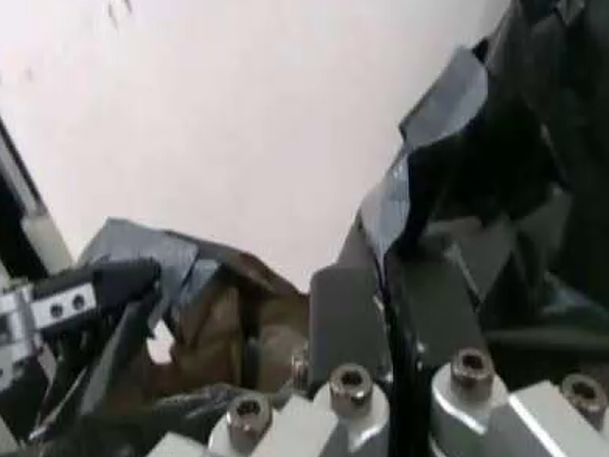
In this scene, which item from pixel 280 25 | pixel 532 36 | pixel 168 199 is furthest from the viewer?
pixel 168 199

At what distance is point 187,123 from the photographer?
1.840ft

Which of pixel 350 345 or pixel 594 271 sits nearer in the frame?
pixel 350 345

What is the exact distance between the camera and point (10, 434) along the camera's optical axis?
3.713 ft

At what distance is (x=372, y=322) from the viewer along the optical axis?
4.16 inches

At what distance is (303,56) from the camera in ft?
1.500

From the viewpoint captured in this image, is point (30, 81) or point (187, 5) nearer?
point (187, 5)

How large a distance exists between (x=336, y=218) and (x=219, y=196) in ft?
0.490

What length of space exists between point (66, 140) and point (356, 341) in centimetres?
68.1

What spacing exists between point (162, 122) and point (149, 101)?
2.1 cm

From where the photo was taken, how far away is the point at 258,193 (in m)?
0.545

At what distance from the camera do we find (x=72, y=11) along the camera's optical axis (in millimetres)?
586

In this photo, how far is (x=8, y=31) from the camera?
25.89 inches

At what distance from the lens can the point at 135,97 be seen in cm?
58.7

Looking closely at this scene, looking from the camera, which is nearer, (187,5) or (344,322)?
(344,322)

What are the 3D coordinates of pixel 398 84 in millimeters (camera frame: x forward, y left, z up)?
(420, -79, 90)

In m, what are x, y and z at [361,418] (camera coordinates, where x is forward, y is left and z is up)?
(0.087, -0.010, -0.025)

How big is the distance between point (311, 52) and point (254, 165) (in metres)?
0.122

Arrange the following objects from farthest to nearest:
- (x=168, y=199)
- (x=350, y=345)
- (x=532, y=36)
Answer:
(x=168, y=199) → (x=532, y=36) → (x=350, y=345)

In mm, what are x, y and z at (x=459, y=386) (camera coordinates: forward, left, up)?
(88, -27, -21)

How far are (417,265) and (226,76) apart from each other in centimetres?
42.4

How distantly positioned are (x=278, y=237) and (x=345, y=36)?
0.189m

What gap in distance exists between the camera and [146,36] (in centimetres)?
54.5
